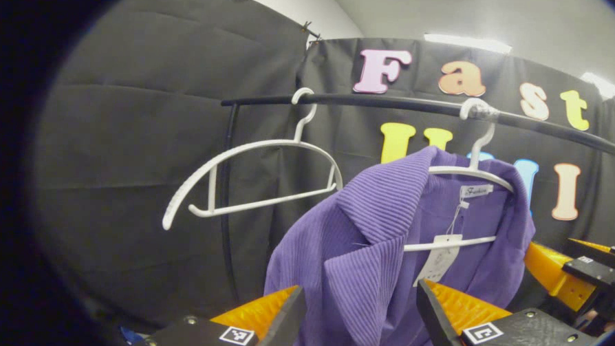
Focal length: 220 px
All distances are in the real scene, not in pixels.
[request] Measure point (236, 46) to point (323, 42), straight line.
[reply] about 62.6 centimeters
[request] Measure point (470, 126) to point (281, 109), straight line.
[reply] about 100.7 centimeters
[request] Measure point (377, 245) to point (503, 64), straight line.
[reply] about 136.6 centimeters
